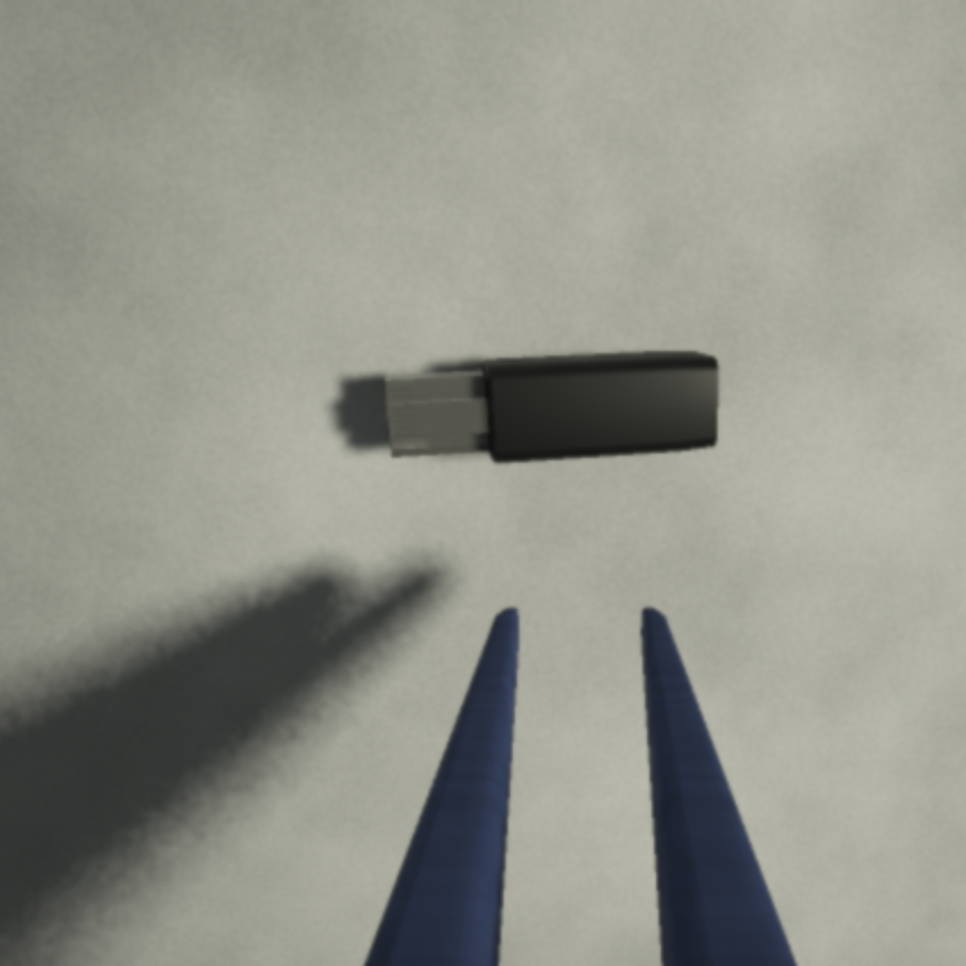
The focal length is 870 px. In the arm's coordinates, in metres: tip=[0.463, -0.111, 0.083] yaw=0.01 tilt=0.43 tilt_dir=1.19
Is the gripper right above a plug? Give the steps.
Plug: at (559, 406)
Spot straight below the gripper: (544, 541)
Gap right in the image: about 0.000 m
Gap up in the image: about 0.026 m
Image right, in the arm's axes = (cos(yaw), sin(yaw)) = (cos(0.01), sin(0.01)) = (1.000, 0.010)
Image up, in the arm's axes = (-sin(yaw), cos(yaw)) = (-0.010, 1.000)
Move = gap right * image right + gap up * image up = 0.000 * (1.000, 0.010) + 0.026 * (-0.010, 1.000) = (0.000, 0.026) m
New position = tip + move = (0.463, -0.111) + (0.000, 0.026) = (0.463, -0.085) m
Distance to move = sqrt(0.000^2 + 0.026^2) = 0.026 m
Lined up (within 0.02 m)? 0.026 >= 0.02, so no
